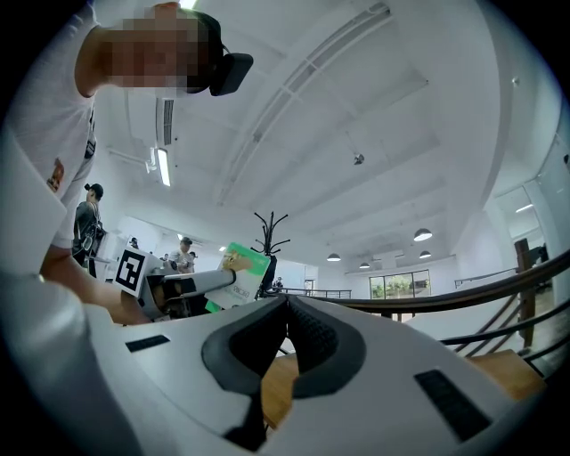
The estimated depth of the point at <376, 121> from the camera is 2.01 metres.
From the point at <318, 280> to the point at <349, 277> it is 2.23 metres.
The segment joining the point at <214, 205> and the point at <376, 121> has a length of 5.72 metres.
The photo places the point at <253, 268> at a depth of 0.22 metres.
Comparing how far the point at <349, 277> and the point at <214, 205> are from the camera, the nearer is the point at <214, 205>.
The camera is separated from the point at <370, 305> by 0.63 metres.
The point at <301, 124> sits 2.36 metres from the camera.
